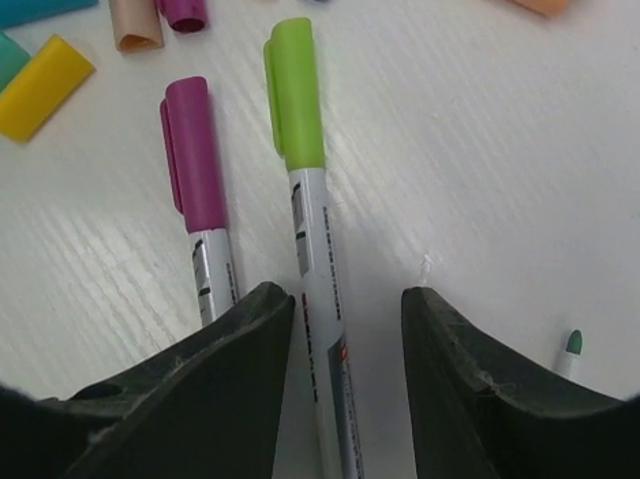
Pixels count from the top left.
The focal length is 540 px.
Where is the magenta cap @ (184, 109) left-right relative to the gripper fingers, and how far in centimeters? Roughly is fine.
Left by 4 centimetres.
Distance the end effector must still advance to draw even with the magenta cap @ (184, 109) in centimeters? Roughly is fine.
3 centimetres.
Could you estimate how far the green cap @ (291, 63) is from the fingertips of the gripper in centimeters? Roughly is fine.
7 centimetres.
